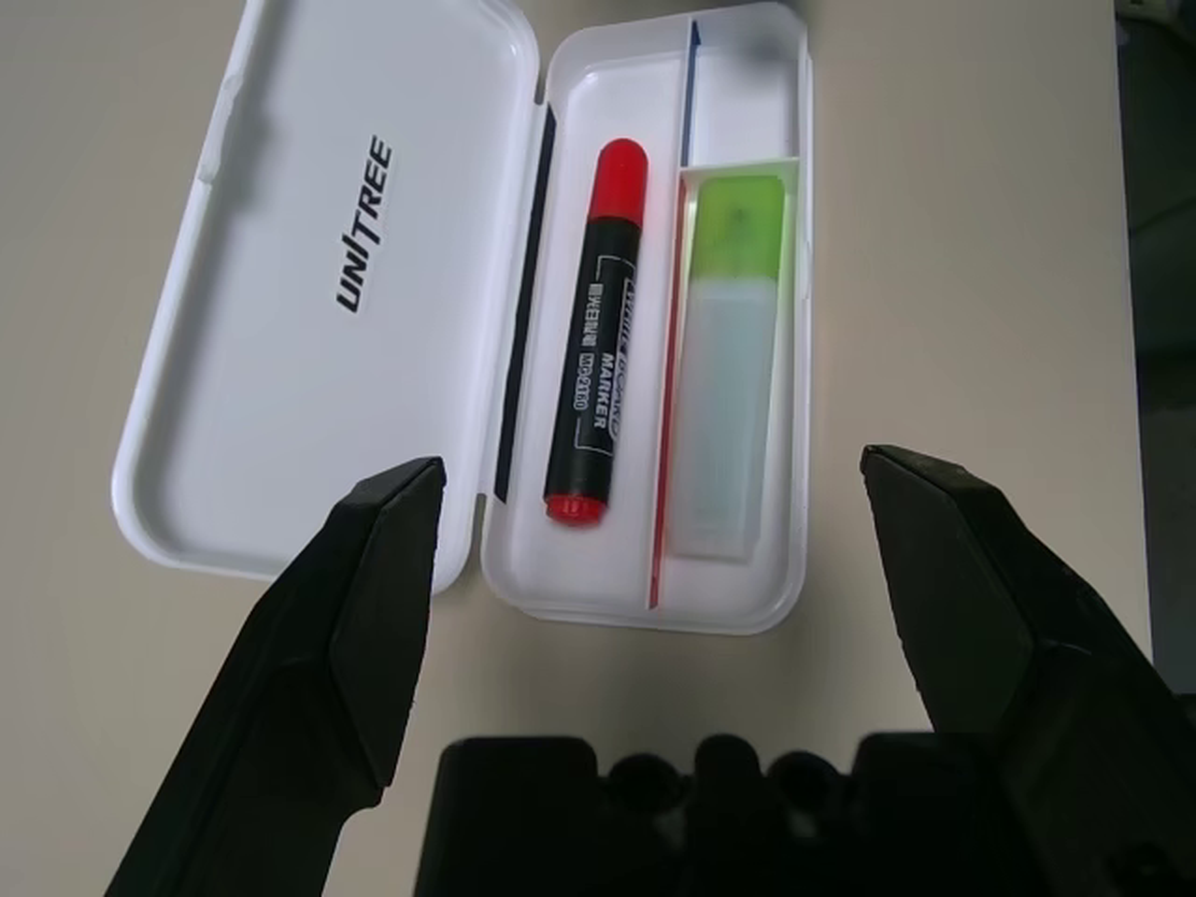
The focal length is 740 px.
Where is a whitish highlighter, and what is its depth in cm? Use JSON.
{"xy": [724, 374], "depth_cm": 20.8}
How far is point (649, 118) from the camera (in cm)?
24.2
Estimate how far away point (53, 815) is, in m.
0.225
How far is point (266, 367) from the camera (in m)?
0.175
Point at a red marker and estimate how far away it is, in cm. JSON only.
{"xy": [595, 357], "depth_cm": 21.0}
